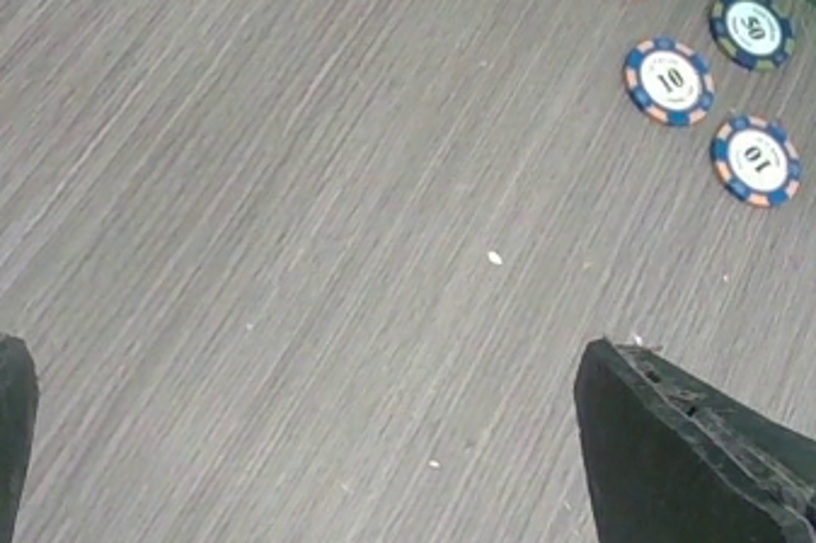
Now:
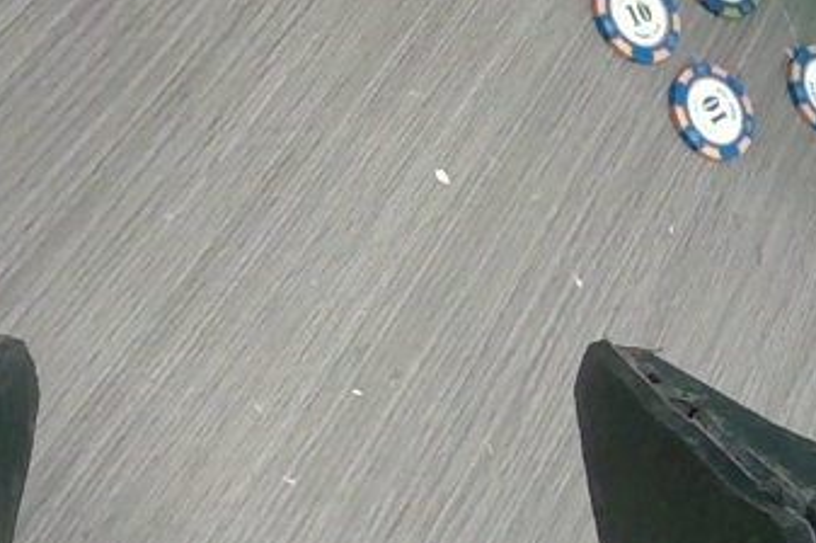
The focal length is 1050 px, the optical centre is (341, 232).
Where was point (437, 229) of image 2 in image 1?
[494, 306]
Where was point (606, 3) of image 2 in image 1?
[637, 76]
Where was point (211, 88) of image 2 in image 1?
[276, 208]
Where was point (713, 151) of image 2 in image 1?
[760, 199]
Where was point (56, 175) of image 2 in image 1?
[149, 302]
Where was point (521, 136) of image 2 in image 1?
[567, 211]
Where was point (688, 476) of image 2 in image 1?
on the gripper
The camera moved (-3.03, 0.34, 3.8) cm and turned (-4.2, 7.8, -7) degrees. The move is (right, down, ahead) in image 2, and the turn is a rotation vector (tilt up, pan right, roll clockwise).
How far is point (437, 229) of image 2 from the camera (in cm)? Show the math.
Match in image 1: (494, 306)
Lens distortion: small
Corrected for the turn = (494, 306) rotated by (4.2, -7.8, 7) degrees = (345, 238)
Disparity in x = 345 − 437 = -92 px
Pixels from centre = 345 − 341 = 4 px
Depth = (focal length × move right − pixels from centre × move ahead) / disparity = (1050 × (-3.03) − 4 × 3.8) / (-92) = (-3181.5 − 15.2) / (-92) = -3196.7 / (-92) = 34.7 cm
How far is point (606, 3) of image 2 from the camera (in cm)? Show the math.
Match in image 1: (637, 76)
Lens distortion: small
Corrected for the turn = (637, 76) rotated by (4.2, -7.8, 7) degrees = (511, 30)
Disparity in x = 511 − 606 = -95 px
Pixels from centre = 511 − 341 = 170 px
Depth = (focal length × move right − pixels from centre × move ahead) / disparity = (1050 × (-3.03) − 170 × 3.8) / (-95) = (-3181.5 − 646) / (-95) = -3827.5 / (-95) = 40.3 cm
